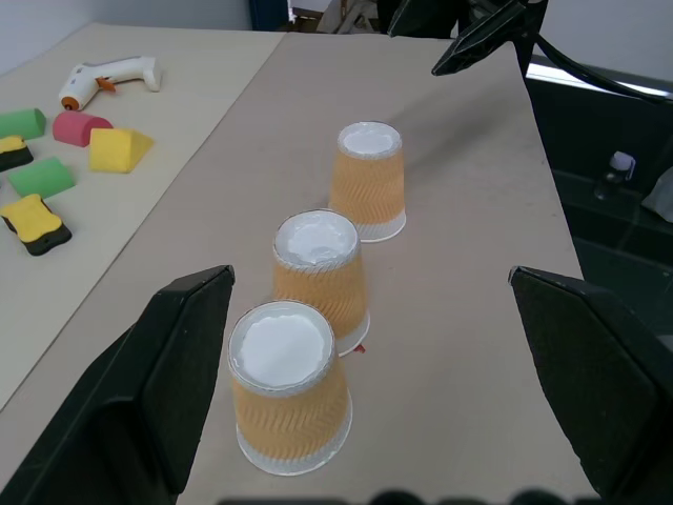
Less than 20 cm between the lens and pixel <334, 122>?
=> No.
Less than 30 cm between the lens and pixel <492, 226>?
=> No.
Less than 47 cm between the lens and pixel <398, 457>?
=> Yes.
Less than 17 cm between the lens and pixel <47, 352>?
=> No.
